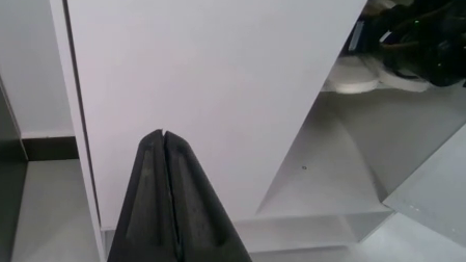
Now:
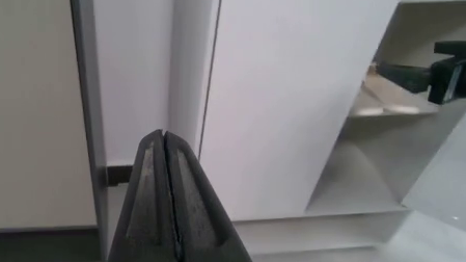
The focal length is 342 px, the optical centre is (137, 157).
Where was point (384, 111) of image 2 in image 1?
[378, 85]
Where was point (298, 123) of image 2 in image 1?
[235, 111]
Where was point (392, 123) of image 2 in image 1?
[388, 95]
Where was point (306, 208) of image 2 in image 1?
[260, 208]
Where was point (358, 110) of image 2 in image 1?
[337, 86]
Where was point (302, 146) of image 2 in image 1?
[245, 141]
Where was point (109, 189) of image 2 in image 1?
[28, 166]
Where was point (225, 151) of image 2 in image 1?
[128, 150]
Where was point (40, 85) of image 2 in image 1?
out of view
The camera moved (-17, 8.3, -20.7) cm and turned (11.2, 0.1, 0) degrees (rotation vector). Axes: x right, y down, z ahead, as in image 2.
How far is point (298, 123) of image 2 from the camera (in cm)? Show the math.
In image 1: (235, 111)
Lens distortion: small
With the camera's turn undone = (235, 111) rotated by (-11.2, -0.1, 0) degrees = (234, 178)
Parallax in x = 234 − 298 = -64 px
Pixels from centre = 234 − 137 = 97 px
Depth = (focal length × move right − pixels from centre × move ahead) ÷ parallax = (342 × (-17) − 97 × (-20.7)) ÷ (-64) = (-5814 − (-2007.9)) ÷ (-64) = -3806.1 ÷ (-64) = 59.5 cm
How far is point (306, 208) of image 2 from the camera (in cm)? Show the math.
In image 1: (260, 208)
Lens distortion: small
With the camera's turn undone = (260, 208) rotated by (-11.2, -0.1, 0) degrees = (266, 279)
Parallax in y = 279 − 208 = 71 px
Pixels from centre = 279 − 157 = 122 px
Depth = (focal length × move down − pixels from centre × move ahead) ÷ parallax = (342 × 8.3 − 122 × (-20.7)) ÷ 71 = (2838.6 − (-2525.4)) ÷ 71 = 5364 ÷ 71 = 75.5 cm
